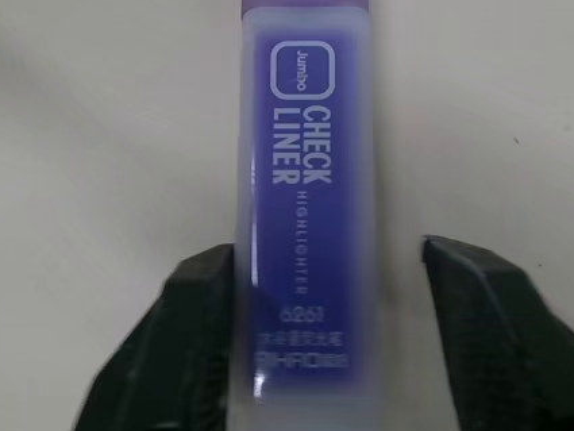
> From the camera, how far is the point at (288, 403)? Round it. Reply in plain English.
The depth of the point at (288, 403) is 9 centimetres.
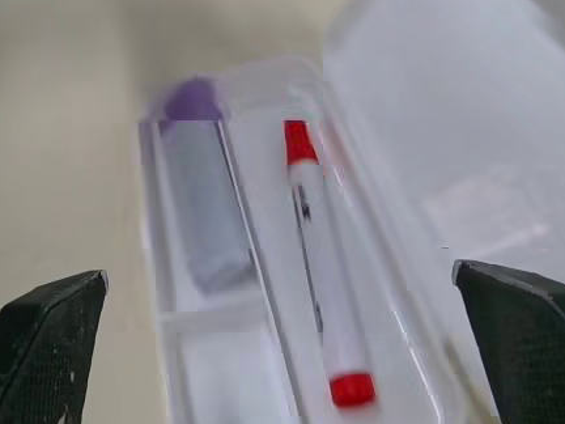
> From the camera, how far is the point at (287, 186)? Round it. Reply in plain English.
The depth of the point at (287, 186) is 22 centimetres.
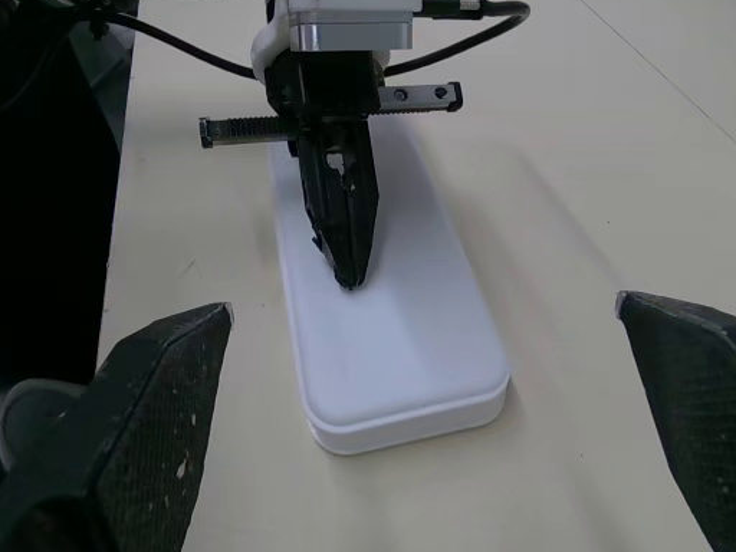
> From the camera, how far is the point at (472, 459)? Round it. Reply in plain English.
The depth of the point at (472, 459) is 23 centimetres.
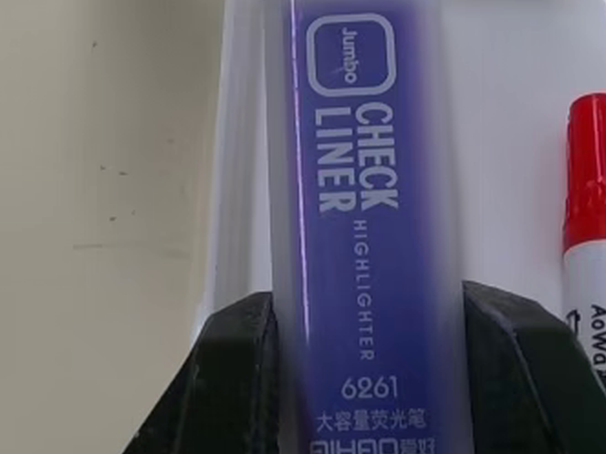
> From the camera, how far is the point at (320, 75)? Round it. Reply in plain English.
The depth of the point at (320, 75) is 9 centimetres.
